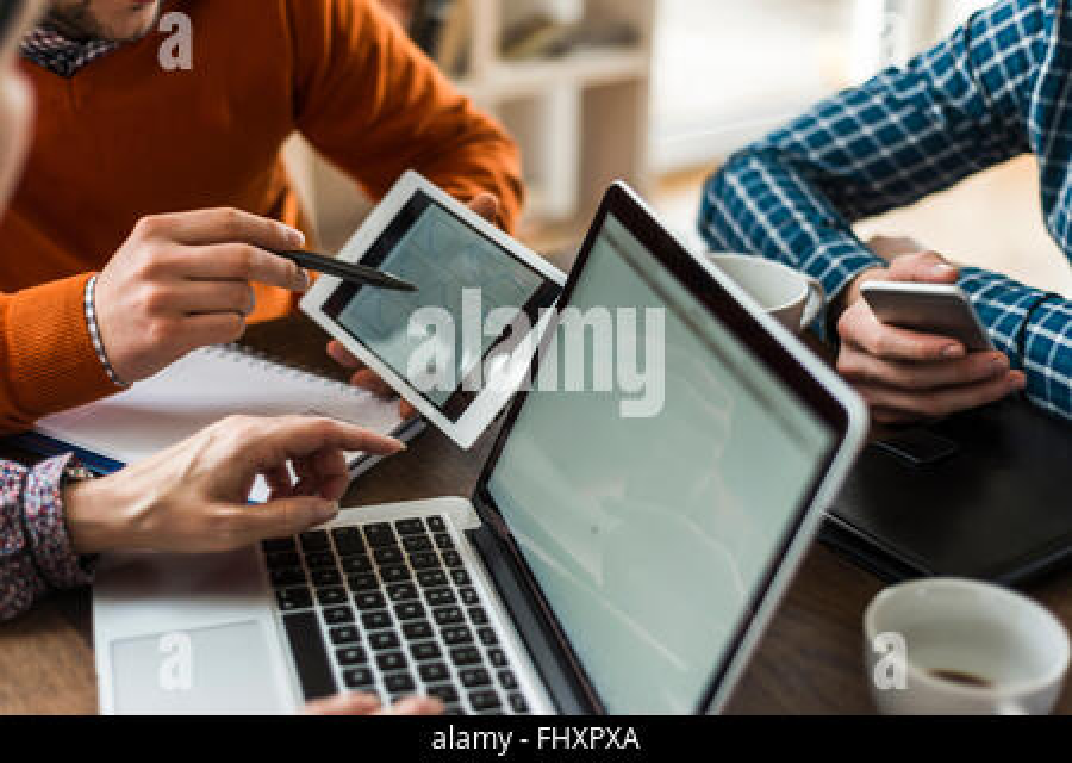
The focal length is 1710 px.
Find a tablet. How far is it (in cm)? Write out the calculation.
Position in the image: (444, 311)
Edges: (377, 206), (503, 404)
Size in pixels = sqrt((503 - 377)^2 + (404 - 206)^2) = 235 px
Actual size: about 16.7 cm
Depth = focal length * actual size / size in pixels = 1710 * 16.7 / 235 = 121.5 cm
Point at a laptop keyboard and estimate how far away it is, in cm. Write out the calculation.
Position in the image: (389, 616)
Edges: (263, 547), (527, 704)
Size in pixels = sqrt((527 - 263)^2 + (704 - 547)^2) = 307 px
Actual size: about 18.0 cm
Depth = focal length * actual size / size in pixels = 1710 * 18.0 / 307 = 100.3 cm
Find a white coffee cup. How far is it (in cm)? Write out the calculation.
Position in the image: (775, 289)
Edges: (713, 253), (818, 313)
Size in pixels = sqrt((818 - 713)^2 + (313 - 253)^2) = 121 px
Actual size: about 8.5 cm
Depth = focal length * actual size / size in pixels = 1710 * 8.5 / 121 = 120.1 cm
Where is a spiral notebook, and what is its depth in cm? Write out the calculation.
Position in the image: (210, 404)
Edges: (15, 442), (420, 423)
Size in pixels = sqrt((420 - 15)^2 + (442 - 423)^2) = 405 px
Actual size: about 29.0 cm
Depth = focal length * actual size / size in pixels = 1710 * 29.0 / 405 = 122.4 cm
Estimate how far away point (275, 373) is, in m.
1.267
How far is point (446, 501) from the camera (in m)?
1.112
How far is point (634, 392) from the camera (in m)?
0.972
